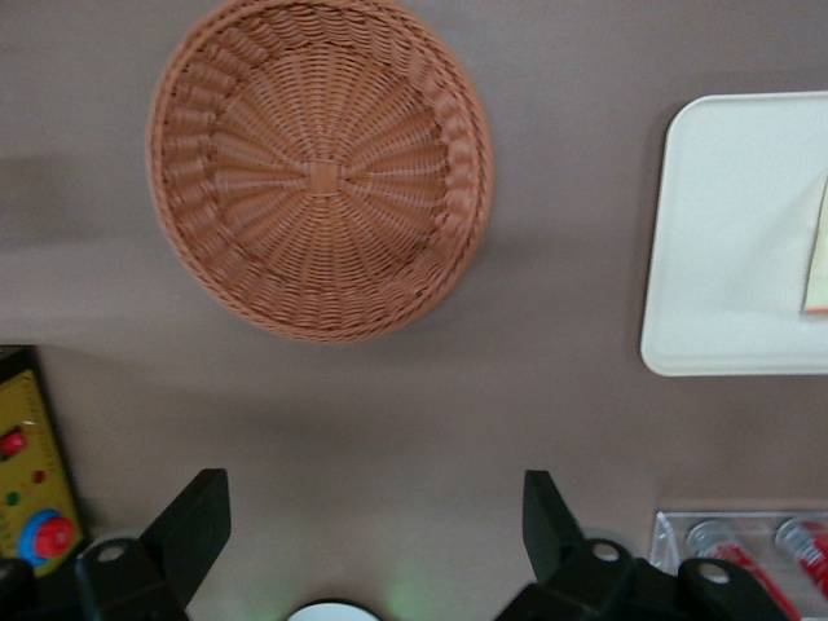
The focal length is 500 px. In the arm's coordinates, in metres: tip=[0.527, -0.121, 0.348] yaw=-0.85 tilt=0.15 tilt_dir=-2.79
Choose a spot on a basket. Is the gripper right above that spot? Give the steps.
Basket: pixel (324, 174)
Where the gripper would land: (421, 269)
Error right in the picture ≈ -0.089 m
Error up in the picture ≈ 0.086 m
Picture right, in the arm's axes = (cos(yaw), sin(yaw)) = (cos(-0.85), sin(-0.85)) = (0.660, -0.751)
Picture up, in the arm's axes = (-sin(yaw), cos(yaw)) = (0.751, 0.660)
Move = error right × picture right + error up × picture up = -0.089 × (0.660, -0.751) + 0.086 × (0.751, 0.660) = (0.006, 0.124) m
Target = tip + move = (0.527, -0.121) + (0.006, 0.124) = (0.533, 0.003) m
Distance to move = √(0.006² + 0.124²) = 0.124 m
Lined up (within 0.02 m)? 0.124 ≥ 0.02, so no
